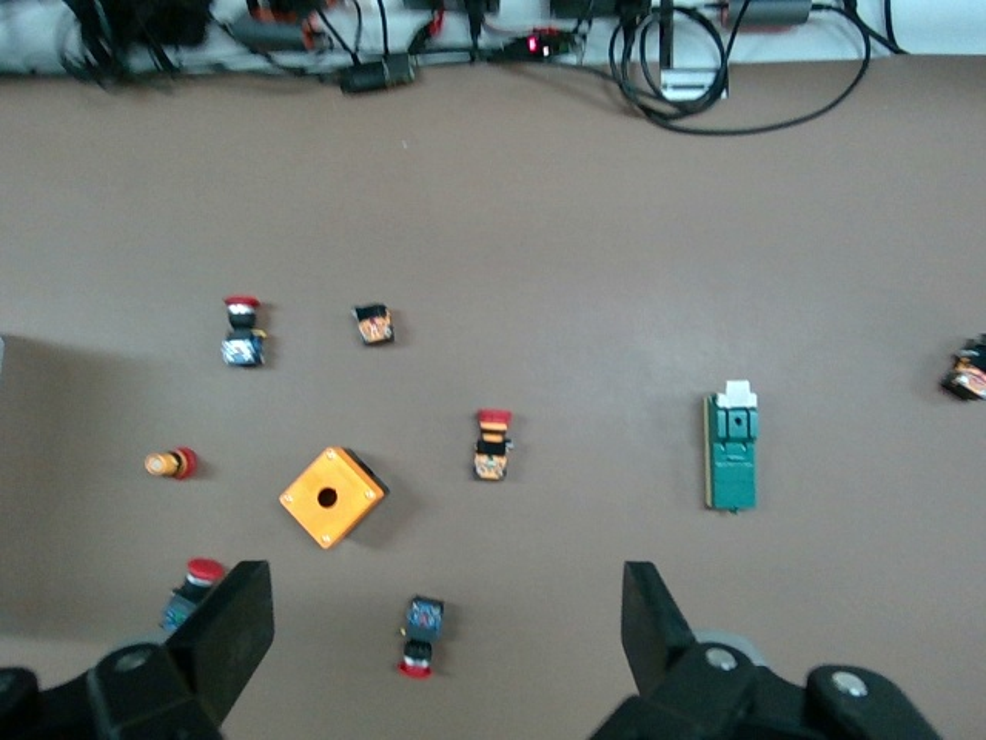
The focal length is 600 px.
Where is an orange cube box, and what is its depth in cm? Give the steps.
Position in the image: (336, 492)
Opposite edges: (302, 525), (364, 463)
Span in pixels = sqrt((364 - 302)^2 + (525 - 463)^2) = 88 px
True span ≈ 8.8 cm
Distance from the camera = focal length * true span / span in pixels = 600 * 8.8 / 88 = 60.0 cm
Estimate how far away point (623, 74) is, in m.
0.702
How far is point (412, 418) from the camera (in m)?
0.684
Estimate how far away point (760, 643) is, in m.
0.629
